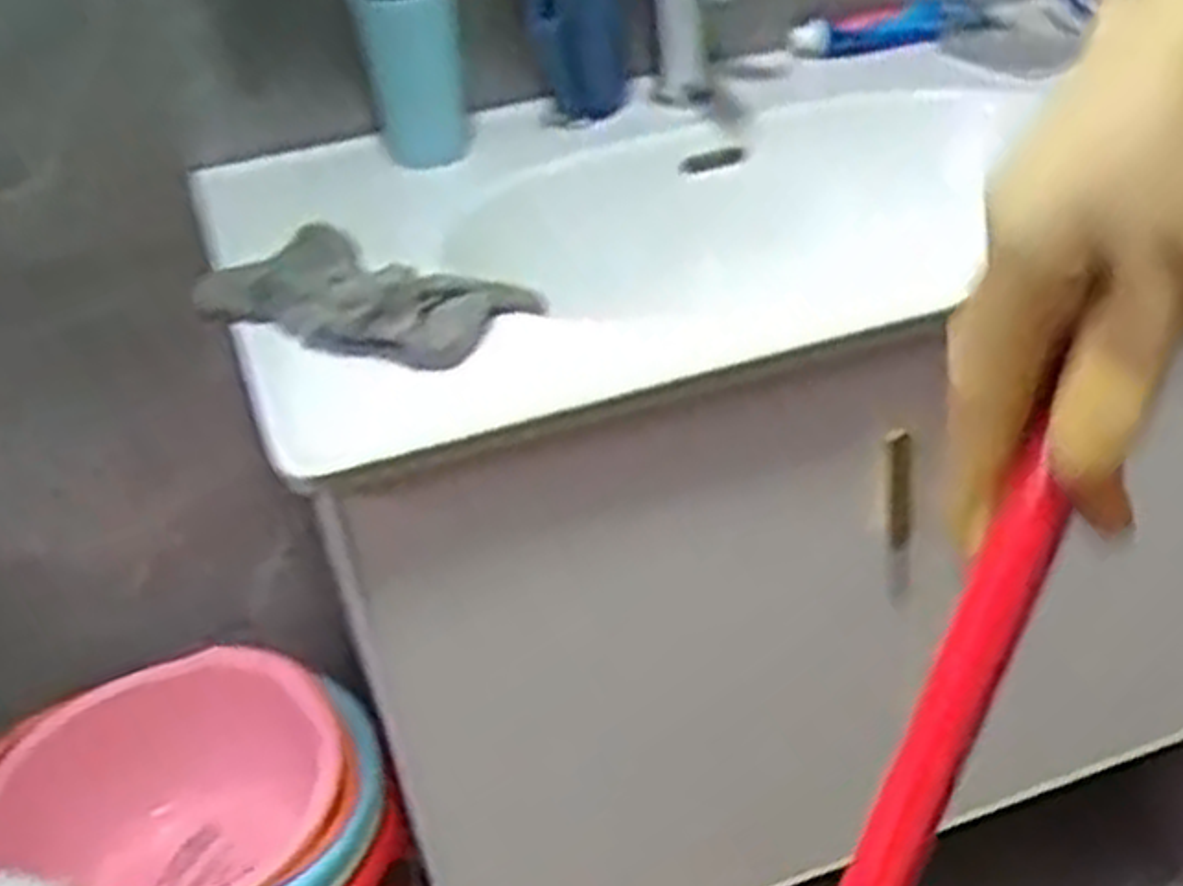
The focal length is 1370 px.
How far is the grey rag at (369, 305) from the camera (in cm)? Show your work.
Endpoints: (193, 290), (544, 311)
True size ≈ 22.2 cm
Apparent size = √((544 − 193)² + (311 − 290)²) = 352 px
Depth = focal length × true size / apparent size = 1370 × 22.2 / 352 = 86.4 cm
